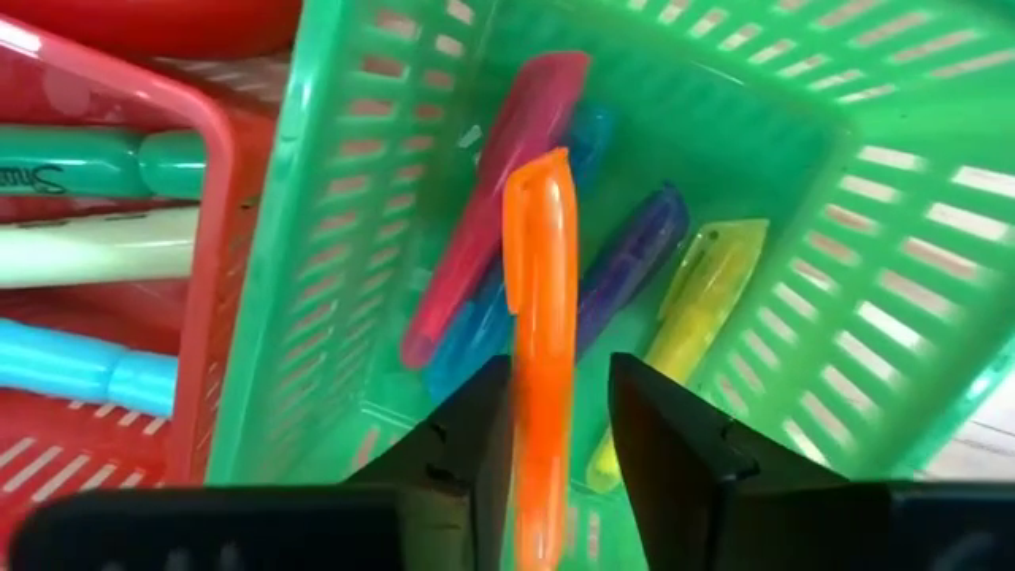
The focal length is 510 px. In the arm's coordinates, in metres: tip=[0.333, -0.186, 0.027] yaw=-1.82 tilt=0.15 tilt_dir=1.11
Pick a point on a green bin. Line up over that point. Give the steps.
Green bin: pixel (801, 145)
Spot straight below the gripper: (568, 370)
Gap right in the picture ≈ 0.051 m
Gap up in the picture ≈ 0.045 m
Picture right, in the arm's axes = (cos(yaw), sin(yaw)) = (cos(-1.82), sin(-1.82)) = (-0.247, -0.969)
Picture up, in the arm's axes = (-sin(yaw), cos(yaw)) = (0.969, -0.247)
Move = gap right × picture right + gap up × picture up = 0.051 × (-0.247, -0.969) + 0.045 × (0.969, -0.247) = (0.031, -0.061) m
Goal = tip + move = (0.333, -0.186) + (0.031, -0.061) = (0.364, -0.247) m
Length of the move = √(0.031² + (-0.061)²) = 0.068 m
Lined up before moving (within 0.02 m)? 0.068 ≥ 0.02, so no
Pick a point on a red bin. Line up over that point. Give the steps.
Red bin: pixel (199, 340)
Spot straight below the gripper: (568, 370)
Gap right in the picture ≈ -0.062 m
Gap up in the picture ≈ 0.015 m
Picture right, in the arm's axes = (cos(yaw), sin(yaw)) = (cos(-1.82), sin(-1.82)) = (-0.247, -0.969)
Picture up, in the arm's axes = (-sin(yaw), cos(yaw)) = (0.969, -0.247)
Move = gap right × picture right + gap up × picture up = -0.062 × (-0.247, -0.969) + 0.015 × (0.969, -0.247) = (0.030, 0.056) m
Goal = tip + move = (0.333, -0.186) + (0.030, 0.056) = (0.363, -0.130) m
Length of the move = √(0.030² + 0.056²) = 0.064 m
Lined up before moving (within 0.02 m)? 0.064 ≥ 0.02, so no
